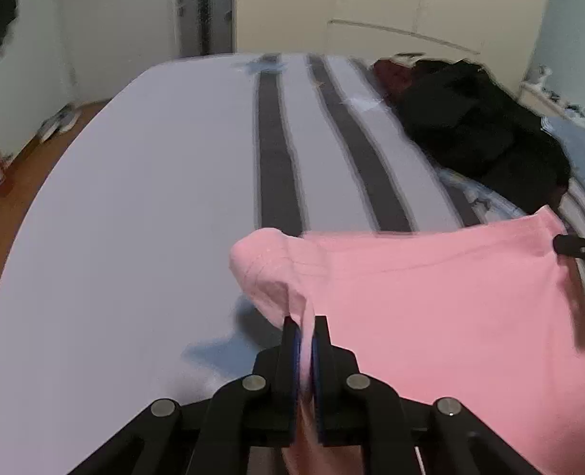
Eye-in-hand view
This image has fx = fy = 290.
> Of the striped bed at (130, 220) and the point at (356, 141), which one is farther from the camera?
point at (356, 141)
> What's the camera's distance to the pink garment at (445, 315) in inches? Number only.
6.5
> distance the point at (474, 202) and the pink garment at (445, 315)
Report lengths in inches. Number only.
6.9
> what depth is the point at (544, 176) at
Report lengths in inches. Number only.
10.8
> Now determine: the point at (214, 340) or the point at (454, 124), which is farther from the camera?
point at (454, 124)
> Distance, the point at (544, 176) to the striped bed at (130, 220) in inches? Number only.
18.9
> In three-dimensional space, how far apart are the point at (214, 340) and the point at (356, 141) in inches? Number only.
10.6
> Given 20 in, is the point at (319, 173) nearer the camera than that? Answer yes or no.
Yes.
